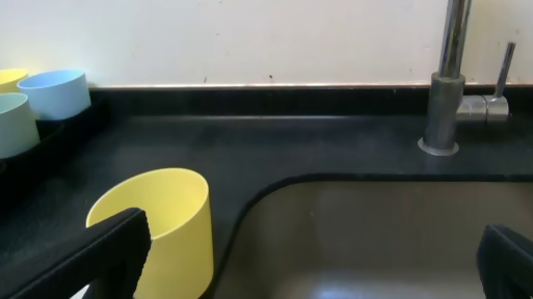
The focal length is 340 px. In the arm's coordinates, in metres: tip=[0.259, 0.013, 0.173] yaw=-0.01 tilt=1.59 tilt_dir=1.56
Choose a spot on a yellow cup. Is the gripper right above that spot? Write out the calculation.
Yellow cup: pixel (167, 191)
Going straight down, the gripper lands: below the image
Error right in the image ≈ -0.126 m
Error up in the image ≈ 0.141 m
Image right, in the arm's axes = (cos(yaw), sin(yaw)) = (cos(-0.01), sin(-0.01)) = (1.000, -0.010)
Image up, in the arm's axes = (-sin(yaw), cos(yaw)) = (0.010, 1.000)
Move = error right * image right + error up * image up = -0.126 * (1.000, -0.010) + 0.141 * (0.010, 1.000) = (-0.125, 0.142) m
Goal = tip + move = (0.259, 0.013) + (-0.125, 0.142) = (0.134, 0.155) m
Distance to move = sqrt((-0.125)^2 + 0.142^2) = 0.189 m
Lined up (within 0.02 m)? 0.189 >= 0.02, so no
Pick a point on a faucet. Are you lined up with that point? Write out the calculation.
Faucet: pixel (452, 107)
Going straight down, the gripper lands: below the image
Error right in the image ≈ 0.151 m
Error up in the image ≈ 0.293 m
Image right, in the arm's axes = (cos(yaw), sin(yaw)) = (cos(-0.01), sin(-0.01)) = (1.000, -0.010)
Image up, in the arm's axes = (-sin(yaw), cos(yaw)) = (0.010, 1.000)
Move = error right * image right + error up * image up = 0.151 * (1.000, -0.010) + 0.293 * (0.010, 1.000) = (0.154, 0.291) m
Goal = tip + move = (0.259, 0.013) + (0.154, 0.291) = (0.413, 0.304) m
Distance to move = sqrt(0.154^2 + 0.291^2) = 0.329 m
Lined up (within 0.02 m)? 0.329 >= 0.02, so no
